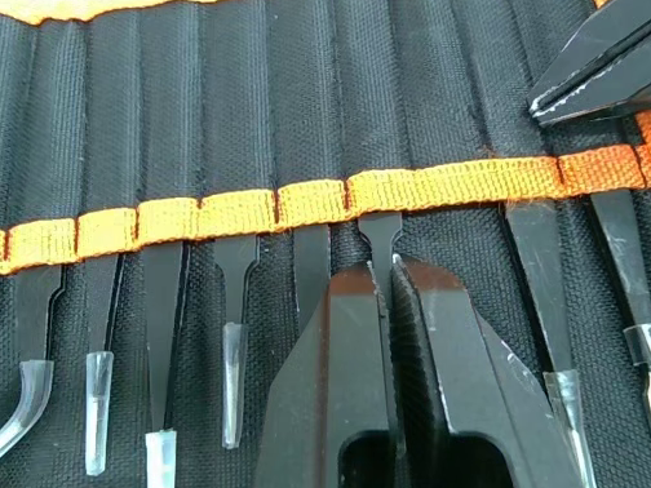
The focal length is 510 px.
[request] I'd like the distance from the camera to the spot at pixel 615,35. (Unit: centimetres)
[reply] 10.2 cm
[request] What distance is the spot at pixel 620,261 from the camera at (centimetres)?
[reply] 10.4 cm
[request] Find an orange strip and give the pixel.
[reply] 238,209
